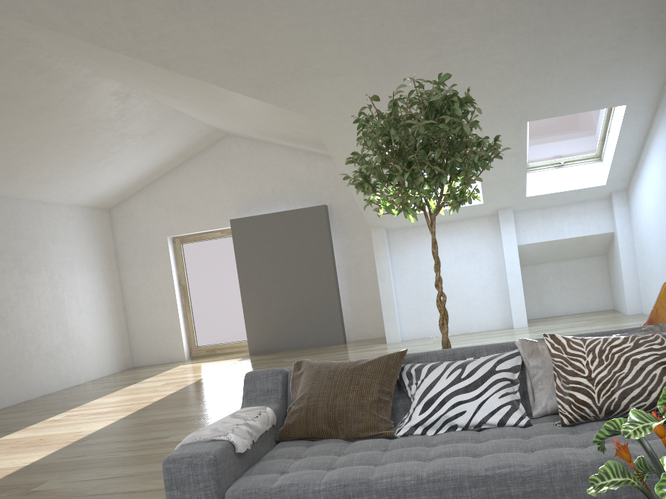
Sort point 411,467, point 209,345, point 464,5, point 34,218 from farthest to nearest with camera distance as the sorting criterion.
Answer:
point 209,345, point 34,218, point 464,5, point 411,467

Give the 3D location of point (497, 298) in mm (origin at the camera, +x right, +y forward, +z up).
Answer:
(2385, 9112, -704)

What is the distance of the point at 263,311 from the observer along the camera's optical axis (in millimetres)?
10524

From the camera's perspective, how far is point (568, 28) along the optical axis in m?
5.70

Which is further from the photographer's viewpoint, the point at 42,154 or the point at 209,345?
the point at 209,345

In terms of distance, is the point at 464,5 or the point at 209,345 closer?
the point at 464,5

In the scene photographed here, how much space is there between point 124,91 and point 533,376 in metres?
6.95

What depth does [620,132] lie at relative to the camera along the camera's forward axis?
7.25m

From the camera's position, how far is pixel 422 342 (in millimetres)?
8809

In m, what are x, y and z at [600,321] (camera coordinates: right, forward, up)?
(3.59, 8.29, -0.96)

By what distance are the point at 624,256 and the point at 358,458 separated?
7413 mm

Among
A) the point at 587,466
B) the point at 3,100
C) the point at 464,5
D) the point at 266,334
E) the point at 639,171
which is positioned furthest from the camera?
the point at 266,334

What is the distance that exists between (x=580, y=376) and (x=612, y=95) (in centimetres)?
519

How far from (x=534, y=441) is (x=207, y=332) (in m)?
9.63

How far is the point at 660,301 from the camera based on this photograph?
4461 millimetres

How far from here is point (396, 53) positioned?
5968 millimetres

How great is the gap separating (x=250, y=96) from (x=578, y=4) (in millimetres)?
3133

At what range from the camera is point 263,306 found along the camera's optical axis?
10524 mm

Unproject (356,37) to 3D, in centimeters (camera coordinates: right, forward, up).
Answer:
(21, 577, 186)

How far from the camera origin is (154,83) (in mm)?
7233

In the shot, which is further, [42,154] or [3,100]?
[42,154]

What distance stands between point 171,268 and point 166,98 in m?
3.75

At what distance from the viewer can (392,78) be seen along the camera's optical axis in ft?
20.6
